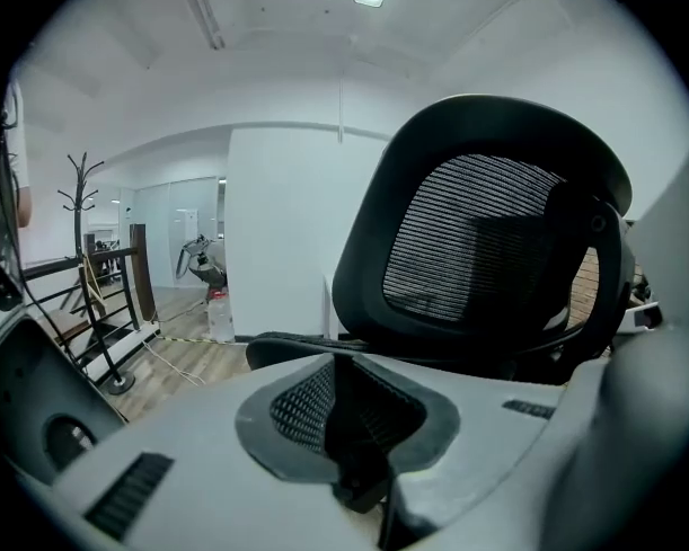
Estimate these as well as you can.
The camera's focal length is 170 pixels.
How far back from the lens is the point at <272, 326>? Report lengths in feet. A rough figure will do. Spell it out.
=> five feet
Verify: the point at <204, 142> has smaller depth from the camera than the point at <335, 247>.
=> no
How far away does the point at <243, 305> sit from the point where this was shot? Report lengths in feet. A rough figure will do. Spell it out.
=> five feet
Estimate depth: the point at <385, 131>. Report lengths in feet. A rough figure will do. Spell it out.
=> four feet
Let me know the depth of the point at <263, 327>. Report lengths in feet. A rough figure will do. Spell it out.
=> five feet
